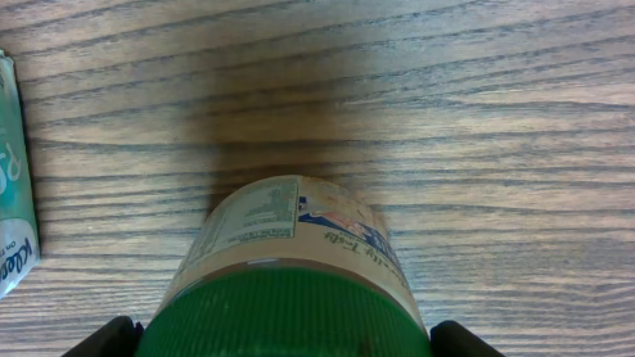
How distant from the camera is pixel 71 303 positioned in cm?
15.2

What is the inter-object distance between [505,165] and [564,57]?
36 millimetres

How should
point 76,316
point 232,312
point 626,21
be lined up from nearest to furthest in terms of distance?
point 232,312, point 626,21, point 76,316

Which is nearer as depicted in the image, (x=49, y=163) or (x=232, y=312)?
(x=232, y=312)

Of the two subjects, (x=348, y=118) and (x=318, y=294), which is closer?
(x=318, y=294)

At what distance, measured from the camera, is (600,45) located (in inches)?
5.05

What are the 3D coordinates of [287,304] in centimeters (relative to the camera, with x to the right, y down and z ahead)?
(-0.5, 2.3, 7.4)

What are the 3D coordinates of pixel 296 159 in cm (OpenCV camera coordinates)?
(-0.7, -0.6, 13.7)

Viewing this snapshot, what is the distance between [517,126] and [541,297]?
0.066m

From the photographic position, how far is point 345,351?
0.067m

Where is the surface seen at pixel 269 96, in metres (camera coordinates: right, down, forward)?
(-0.015, -0.025, 0.130)

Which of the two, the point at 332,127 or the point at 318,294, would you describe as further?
the point at 332,127

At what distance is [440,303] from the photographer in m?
0.155

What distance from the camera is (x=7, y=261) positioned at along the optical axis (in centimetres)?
12.1

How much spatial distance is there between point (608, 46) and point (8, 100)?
0.590 feet

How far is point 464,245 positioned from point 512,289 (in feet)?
0.087

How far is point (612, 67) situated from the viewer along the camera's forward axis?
0.130 metres

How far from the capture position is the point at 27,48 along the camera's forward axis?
0.405ft

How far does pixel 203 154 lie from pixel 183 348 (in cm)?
7.8

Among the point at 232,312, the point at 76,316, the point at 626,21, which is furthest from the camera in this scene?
the point at 76,316

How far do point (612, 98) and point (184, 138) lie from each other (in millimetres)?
135

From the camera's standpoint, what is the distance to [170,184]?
0.138 metres

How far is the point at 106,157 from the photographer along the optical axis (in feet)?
0.441
